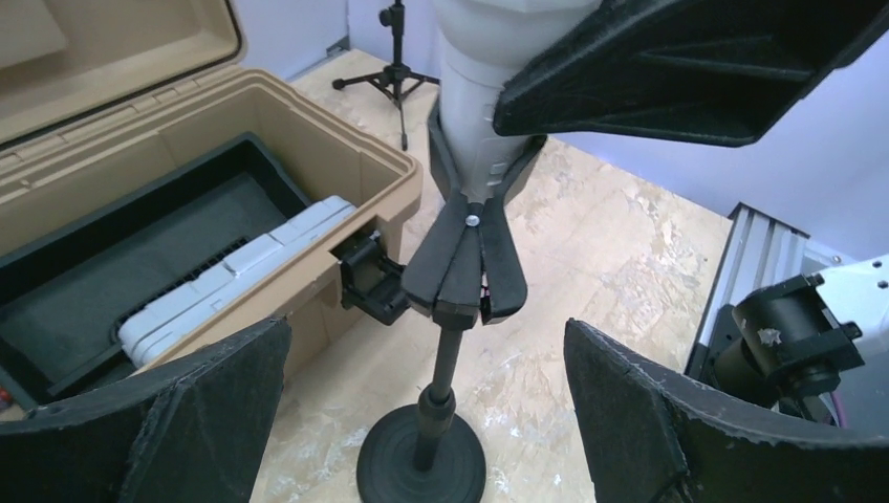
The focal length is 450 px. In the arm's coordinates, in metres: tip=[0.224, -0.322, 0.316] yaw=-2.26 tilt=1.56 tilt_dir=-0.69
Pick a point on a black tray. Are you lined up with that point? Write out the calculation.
Black tray: pixel (82, 278)
Where the gripper would land if it went straight down: (427, 329)
Gap right in the picture ≈ -0.299 m
Gap up in the picture ≈ 0.165 m
Picture right, in the arm's axes = (cos(yaw), sin(yaw)) = (cos(-2.26), sin(-2.26)) = (-0.636, -0.772)
Picture up, in the arm's axes = (-sin(yaw), cos(yaw)) = (0.772, -0.636)
Move = gap right × picture right + gap up × picture up = -0.299 × (-0.636, -0.772) + 0.165 × (0.772, -0.636) = (0.318, 0.126) m
Target = tip + move = (0.224, -0.322) + (0.318, 0.126) = (0.542, -0.196) m
Length of the move = √(0.318² + 0.126²) = 0.342 m
Lined up (within 0.02 m)? 0.342 ≥ 0.02, so no
